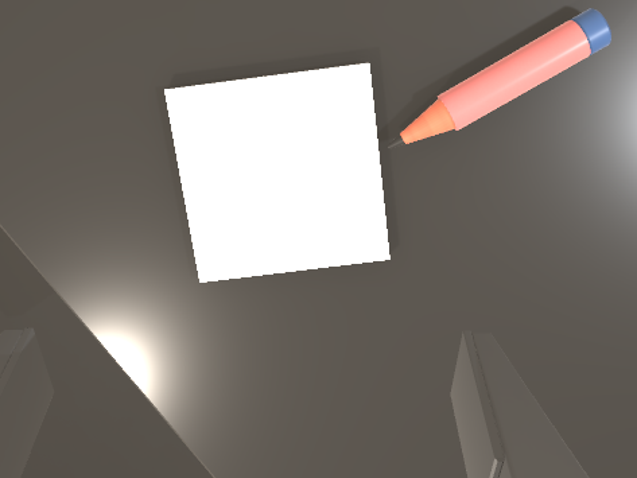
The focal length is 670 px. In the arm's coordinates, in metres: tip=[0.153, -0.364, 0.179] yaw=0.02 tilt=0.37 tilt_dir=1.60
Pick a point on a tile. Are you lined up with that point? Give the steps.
Tile: at (280, 171)
Spot straight below the gripper: (291, 161)
Error right in the image ≈ -0.005 m
Error up in the image ≈ -0.004 m
Image right, in the arm's axes = (cos(yaw), sin(yaw)) = (cos(0.02), sin(0.02)) = (1.000, 0.020)
Image up, in the arm's axes = (-sin(yaw), cos(yaw)) = (-0.020, 1.000)
Move = error right × image right + error up × image up = -0.005 × (1.000, 0.020) + (-0.004) × (-0.020, 1.000) = (-0.005, -0.004) m
Target = tip + move = (0.153, -0.364) + (-0.005, -0.004) = (0.148, -0.368) m
Distance to move = √((-0.005)² + (-0.004)²) = 0.006 m
Lined up (within 0.02 m)? 0.006 < 0.02, so yes
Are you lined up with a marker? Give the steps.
Marker: at (511, 77)
Spot straight below the gripper: (291, 161)
Error right in the image ≈ 0.095 m
Error up in the image ≈ 0.040 m
Image right, in the arm's axes = (cos(yaw), sin(yaw)) = (cos(0.02), sin(0.02)) = (1.000, 0.020)
Image up, in the arm's axes = (-sin(yaw), cos(yaw)) = (-0.020, 1.000)
Move = error right × image right + error up × image up = 0.095 × (1.000, 0.020) + 0.040 × (-0.020, 1.000) = (0.094, 0.042) m
Target = tip + move = (0.153, -0.364) + (0.094, 0.042) = (0.247, -0.322) m
Distance to move = √(0.094² + 0.042²) = 0.103 m
Lined up (within 0.02 m)? 0.103 ≥ 0.02, so no
